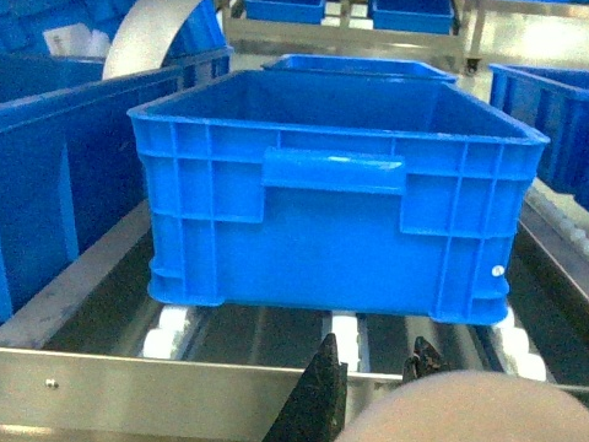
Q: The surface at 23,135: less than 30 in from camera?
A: Yes.
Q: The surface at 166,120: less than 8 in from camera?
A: No.
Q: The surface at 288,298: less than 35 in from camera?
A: Yes.
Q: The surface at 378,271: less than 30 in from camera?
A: Yes.
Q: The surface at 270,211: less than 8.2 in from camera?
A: No.
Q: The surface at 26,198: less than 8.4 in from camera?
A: No.
